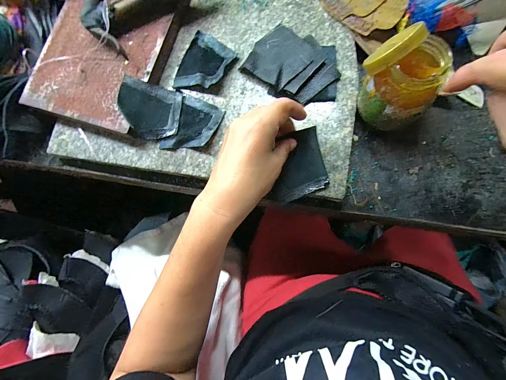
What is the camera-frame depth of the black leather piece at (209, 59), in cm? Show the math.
Edge pixels: (206, 33), (176, 89)
Physical size across the line of sight ~ 8.4 cm
Apparent size = sqrt((206 - 176)**2 + (89 - 33)**2) = 64 px
Focal length ~ 240 px
Depth = focal length * physical size / apparent size = 240 * 8.4 / 64 = 31.5 cm
